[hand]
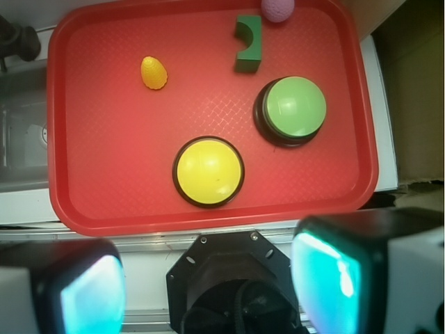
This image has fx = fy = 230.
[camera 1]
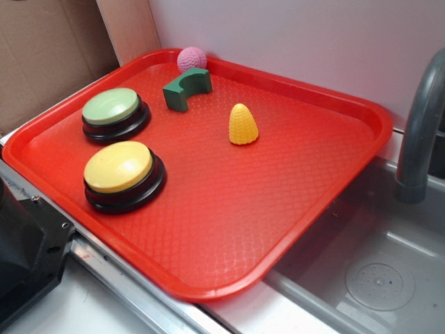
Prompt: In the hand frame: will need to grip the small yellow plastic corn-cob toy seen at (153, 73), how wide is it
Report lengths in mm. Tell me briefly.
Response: Looks like 30 mm.

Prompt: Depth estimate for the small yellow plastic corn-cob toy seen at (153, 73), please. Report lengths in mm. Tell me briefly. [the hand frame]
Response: The camera is 266 mm from the small yellow plastic corn-cob toy seen at (153, 73).

